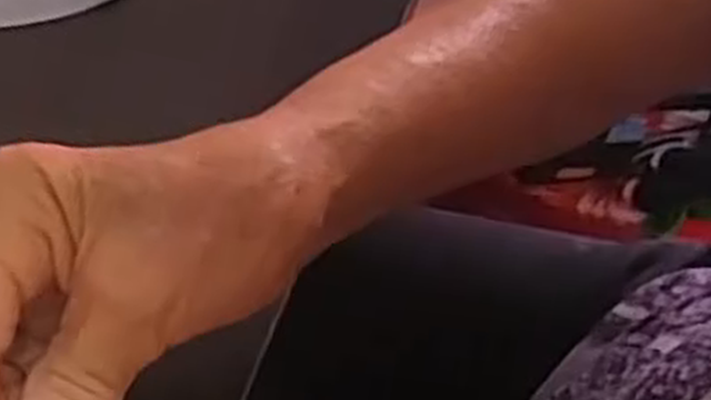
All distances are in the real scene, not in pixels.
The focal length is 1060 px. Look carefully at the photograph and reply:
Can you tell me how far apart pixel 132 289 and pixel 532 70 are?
14.7 cm

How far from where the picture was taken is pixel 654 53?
0.36 meters

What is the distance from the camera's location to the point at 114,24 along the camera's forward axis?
1.382 feet

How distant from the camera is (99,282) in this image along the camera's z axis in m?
0.24

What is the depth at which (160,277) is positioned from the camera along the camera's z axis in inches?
9.75

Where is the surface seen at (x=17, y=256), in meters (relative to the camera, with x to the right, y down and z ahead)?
(-0.080, 0.013, 0.244)

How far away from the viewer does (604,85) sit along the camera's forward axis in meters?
0.36

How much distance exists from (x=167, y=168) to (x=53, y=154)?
1.10 inches

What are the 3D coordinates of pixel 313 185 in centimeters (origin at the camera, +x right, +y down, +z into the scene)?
(-1.1, -0.4, 27.2)

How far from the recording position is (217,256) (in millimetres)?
253

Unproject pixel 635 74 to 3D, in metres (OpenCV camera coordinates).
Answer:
(0.087, -0.039, 0.363)

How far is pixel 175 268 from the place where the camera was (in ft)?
0.82

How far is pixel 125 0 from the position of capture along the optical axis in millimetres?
422

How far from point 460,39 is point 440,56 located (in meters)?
0.01

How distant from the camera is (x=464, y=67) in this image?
313 mm
